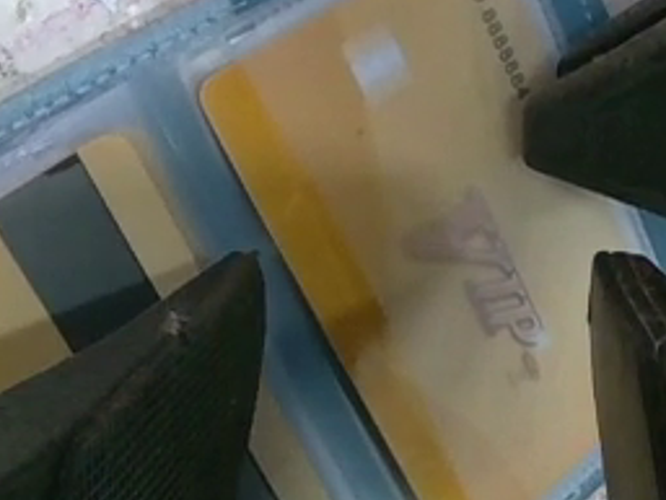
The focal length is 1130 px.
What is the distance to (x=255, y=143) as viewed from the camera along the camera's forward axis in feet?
0.508

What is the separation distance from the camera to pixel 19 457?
3.33 inches

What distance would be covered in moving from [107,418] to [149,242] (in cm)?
5.7

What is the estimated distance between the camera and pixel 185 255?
151 mm

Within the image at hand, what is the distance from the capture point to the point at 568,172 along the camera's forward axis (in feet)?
0.535

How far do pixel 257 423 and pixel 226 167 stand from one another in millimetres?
36

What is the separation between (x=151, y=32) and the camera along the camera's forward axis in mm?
150

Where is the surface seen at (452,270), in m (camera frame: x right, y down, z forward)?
(0.018, 0.003, 0.172)

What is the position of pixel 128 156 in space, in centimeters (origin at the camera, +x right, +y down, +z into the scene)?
(-2.5, -1.2, 14.7)

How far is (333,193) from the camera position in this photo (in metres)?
0.161

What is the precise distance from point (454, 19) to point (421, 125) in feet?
0.056

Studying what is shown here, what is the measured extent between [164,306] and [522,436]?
0.078 metres

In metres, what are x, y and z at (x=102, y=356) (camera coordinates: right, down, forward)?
(-0.021, 0.009, 0.108)

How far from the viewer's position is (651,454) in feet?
0.324

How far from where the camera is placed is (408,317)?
169mm

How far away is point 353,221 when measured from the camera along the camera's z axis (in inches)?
6.42
